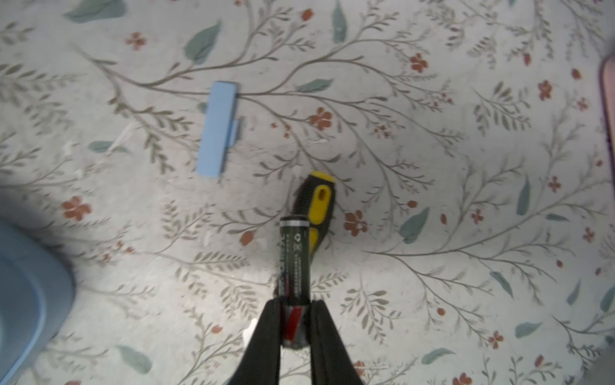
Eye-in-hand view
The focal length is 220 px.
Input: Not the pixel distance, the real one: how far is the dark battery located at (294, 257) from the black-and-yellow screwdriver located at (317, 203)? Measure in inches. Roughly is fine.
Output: 2 inches
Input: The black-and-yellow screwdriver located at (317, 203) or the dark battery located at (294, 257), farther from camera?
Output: the black-and-yellow screwdriver
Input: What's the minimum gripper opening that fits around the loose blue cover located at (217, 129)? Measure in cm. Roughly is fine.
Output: 2 centimetres
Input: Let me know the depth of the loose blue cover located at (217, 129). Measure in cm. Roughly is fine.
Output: 14 centimetres
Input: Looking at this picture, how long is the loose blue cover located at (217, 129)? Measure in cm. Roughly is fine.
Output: 6 centimetres
